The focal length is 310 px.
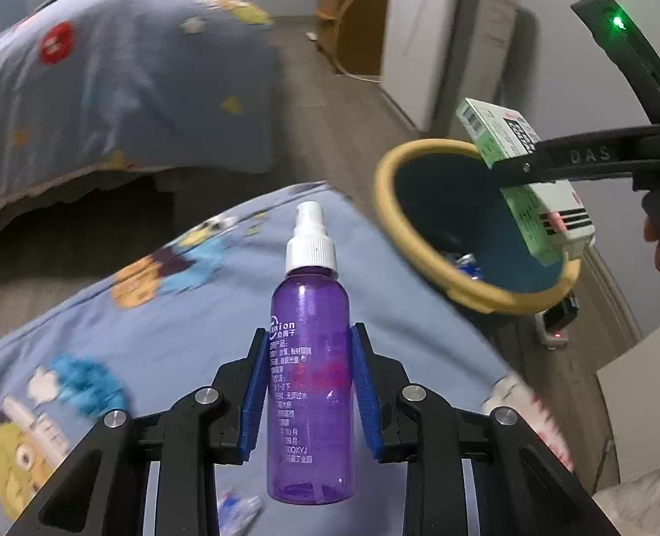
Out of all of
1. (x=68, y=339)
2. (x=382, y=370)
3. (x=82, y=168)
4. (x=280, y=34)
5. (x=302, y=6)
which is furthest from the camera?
(x=302, y=6)

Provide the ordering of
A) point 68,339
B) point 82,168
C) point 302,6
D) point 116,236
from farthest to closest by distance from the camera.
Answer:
point 302,6 → point 116,236 → point 82,168 → point 68,339

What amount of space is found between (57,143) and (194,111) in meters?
0.263

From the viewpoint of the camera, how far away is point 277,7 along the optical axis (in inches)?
80.71

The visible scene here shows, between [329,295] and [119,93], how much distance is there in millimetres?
456

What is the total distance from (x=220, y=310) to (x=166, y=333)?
52 millimetres

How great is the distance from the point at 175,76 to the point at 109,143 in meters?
0.152

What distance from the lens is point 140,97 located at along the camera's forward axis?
1.101ft

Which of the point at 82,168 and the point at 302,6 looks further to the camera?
the point at 302,6

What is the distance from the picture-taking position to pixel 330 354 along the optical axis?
10.5cm

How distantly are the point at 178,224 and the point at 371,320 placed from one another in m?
0.488

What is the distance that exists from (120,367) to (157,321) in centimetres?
5.5

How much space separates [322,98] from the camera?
3.381 ft

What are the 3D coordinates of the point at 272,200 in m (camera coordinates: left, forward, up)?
(0.060, 0.319, 0.071)

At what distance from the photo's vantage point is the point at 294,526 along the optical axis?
157 millimetres

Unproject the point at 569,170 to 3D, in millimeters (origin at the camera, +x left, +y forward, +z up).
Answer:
(-117, 112, 45)

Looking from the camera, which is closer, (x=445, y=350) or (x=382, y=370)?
(x=382, y=370)

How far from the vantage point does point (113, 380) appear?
19.0cm

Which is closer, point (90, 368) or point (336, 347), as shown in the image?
point (336, 347)

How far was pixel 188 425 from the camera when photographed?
0.206 ft

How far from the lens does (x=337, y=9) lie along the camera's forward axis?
3.206 feet

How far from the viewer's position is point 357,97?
1058mm

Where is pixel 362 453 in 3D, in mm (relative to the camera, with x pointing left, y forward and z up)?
(-25, 192, -132)
